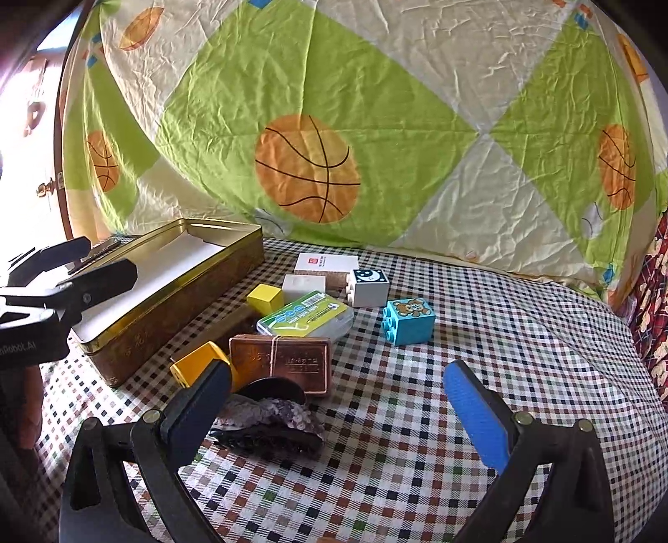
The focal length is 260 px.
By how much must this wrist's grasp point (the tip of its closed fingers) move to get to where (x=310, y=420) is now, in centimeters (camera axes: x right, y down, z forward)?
(-1.6, 3.9, 0.2)

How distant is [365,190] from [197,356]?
0.929ft

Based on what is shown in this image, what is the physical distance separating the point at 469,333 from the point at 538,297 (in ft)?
0.569

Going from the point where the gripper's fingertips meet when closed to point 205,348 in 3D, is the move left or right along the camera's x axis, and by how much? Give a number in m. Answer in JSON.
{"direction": "left", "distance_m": 0.086}

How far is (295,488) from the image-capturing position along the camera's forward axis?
11.7cm

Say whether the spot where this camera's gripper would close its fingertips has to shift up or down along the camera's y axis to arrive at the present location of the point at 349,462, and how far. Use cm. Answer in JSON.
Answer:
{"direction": "down", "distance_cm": 7.4}

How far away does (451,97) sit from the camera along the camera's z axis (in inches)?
9.46

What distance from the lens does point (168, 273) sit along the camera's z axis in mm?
316

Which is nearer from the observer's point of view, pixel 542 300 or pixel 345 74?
pixel 345 74

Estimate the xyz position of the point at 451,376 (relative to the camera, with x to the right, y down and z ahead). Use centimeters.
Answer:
(5.0, 3.8, 9.8)

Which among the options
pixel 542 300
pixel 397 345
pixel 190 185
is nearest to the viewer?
pixel 397 345

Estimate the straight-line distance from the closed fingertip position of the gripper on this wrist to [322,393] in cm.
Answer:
5.4

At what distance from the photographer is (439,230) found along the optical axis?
0.341 m

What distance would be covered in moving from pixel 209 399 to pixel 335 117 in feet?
1.095

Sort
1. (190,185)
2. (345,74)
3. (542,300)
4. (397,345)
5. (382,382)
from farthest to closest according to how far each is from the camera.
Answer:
(190,185) → (542,300) → (345,74) → (397,345) → (382,382)

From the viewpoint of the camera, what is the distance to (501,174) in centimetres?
27.6

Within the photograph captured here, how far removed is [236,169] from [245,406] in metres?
0.336

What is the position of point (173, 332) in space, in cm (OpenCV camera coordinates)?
(-16.4, 4.6, 21.7)

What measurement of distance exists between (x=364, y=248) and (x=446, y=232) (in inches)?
5.10

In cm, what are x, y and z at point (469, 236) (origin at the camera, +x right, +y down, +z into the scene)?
(19.5, -7.4, 33.5)

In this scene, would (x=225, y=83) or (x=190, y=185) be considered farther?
(x=190, y=185)

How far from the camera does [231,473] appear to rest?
118 mm

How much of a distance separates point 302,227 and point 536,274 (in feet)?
1.301

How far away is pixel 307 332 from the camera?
0.672 ft

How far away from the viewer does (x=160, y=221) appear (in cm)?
43.6

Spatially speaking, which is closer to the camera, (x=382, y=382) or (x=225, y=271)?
(x=382, y=382)

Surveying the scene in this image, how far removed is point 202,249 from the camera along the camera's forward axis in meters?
0.381
